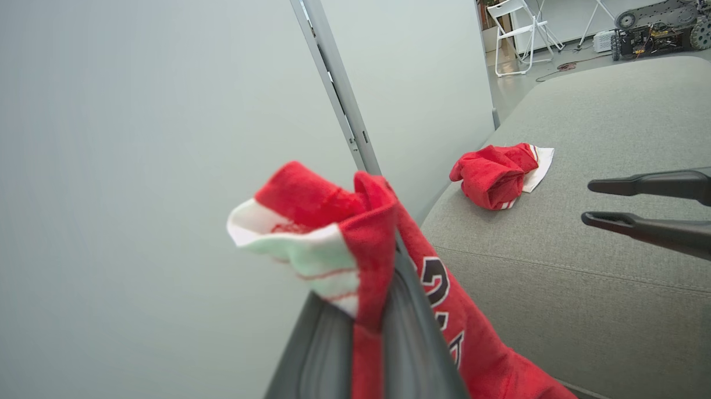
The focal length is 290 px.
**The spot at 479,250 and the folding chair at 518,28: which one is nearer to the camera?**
The spot at 479,250.

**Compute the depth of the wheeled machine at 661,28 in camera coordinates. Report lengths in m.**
1.96 m.

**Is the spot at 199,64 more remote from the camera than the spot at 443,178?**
No.

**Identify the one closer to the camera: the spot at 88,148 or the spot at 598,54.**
The spot at 88,148.

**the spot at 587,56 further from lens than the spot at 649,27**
Yes.

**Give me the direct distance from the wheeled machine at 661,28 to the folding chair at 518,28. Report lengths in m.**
1.32 m.

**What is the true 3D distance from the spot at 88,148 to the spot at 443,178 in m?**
1.01 m.

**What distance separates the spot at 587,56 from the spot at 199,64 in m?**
3.59 m.

